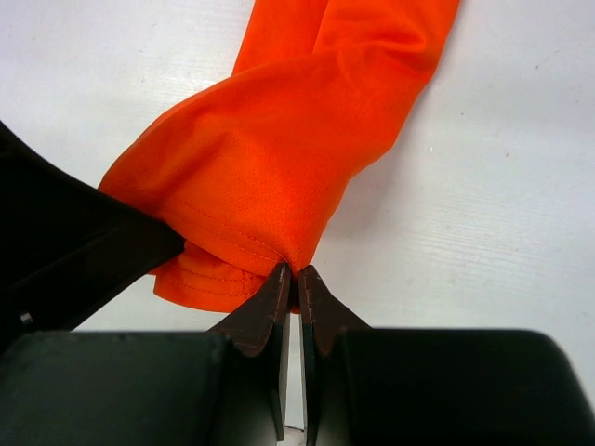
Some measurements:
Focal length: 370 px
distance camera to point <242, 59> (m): 0.27
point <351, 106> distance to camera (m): 0.23
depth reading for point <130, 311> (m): 0.28
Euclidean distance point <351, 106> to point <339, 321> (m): 0.17
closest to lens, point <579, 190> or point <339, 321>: point <339, 321>
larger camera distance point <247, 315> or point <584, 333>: point <584, 333>
